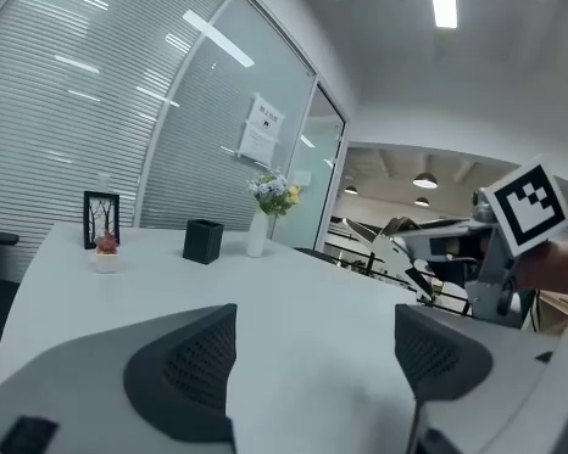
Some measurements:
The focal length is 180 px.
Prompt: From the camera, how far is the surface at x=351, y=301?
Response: 48.7 cm

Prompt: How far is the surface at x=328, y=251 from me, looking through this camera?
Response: 302.4 cm

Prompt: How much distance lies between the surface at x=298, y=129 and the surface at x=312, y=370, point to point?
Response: 176.0 cm

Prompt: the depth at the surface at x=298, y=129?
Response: 158.5 cm

